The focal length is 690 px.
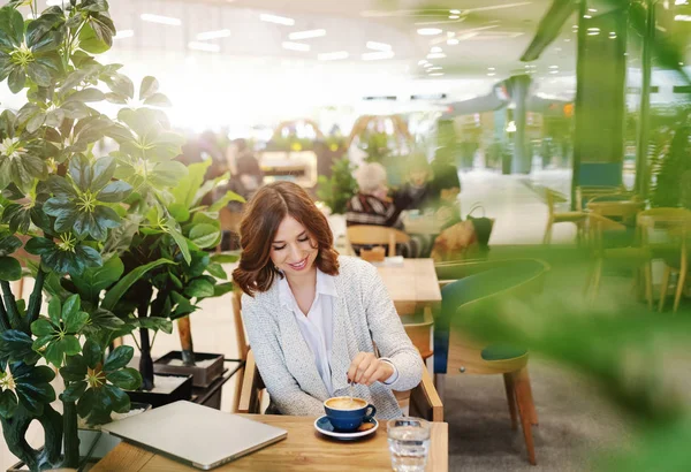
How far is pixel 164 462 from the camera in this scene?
1.56 metres

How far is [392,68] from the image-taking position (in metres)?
0.33

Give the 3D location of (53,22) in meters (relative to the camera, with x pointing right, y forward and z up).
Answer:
(-0.63, 1.49, 0.46)

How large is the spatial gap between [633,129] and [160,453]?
152 centimetres

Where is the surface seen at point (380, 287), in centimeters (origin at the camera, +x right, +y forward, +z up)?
(12, 236, -18)

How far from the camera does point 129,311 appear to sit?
86.7 inches

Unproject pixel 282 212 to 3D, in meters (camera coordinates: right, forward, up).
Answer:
(-0.20, 2.25, 0.08)

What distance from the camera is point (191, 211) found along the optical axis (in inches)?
101

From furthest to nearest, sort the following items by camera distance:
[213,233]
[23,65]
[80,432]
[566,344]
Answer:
[213,233]
[80,432]
[23,65]
[566,344]

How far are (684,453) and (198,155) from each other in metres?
8.45

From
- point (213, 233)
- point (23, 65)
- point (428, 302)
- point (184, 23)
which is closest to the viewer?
point (23, 65)

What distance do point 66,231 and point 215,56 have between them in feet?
26.1

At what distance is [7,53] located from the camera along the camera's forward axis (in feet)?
4.81

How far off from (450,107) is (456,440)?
12.0ft

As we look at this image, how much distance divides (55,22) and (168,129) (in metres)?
0.34

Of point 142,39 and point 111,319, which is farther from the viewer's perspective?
point 142,39

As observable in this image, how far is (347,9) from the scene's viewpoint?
31 cm

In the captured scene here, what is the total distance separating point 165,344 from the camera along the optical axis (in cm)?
520

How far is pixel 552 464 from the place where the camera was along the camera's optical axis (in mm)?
3342

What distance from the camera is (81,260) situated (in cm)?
150

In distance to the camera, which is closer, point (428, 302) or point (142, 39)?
point (428, 302)

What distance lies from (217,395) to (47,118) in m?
1.71

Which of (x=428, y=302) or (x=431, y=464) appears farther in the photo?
(x=428, y=302)
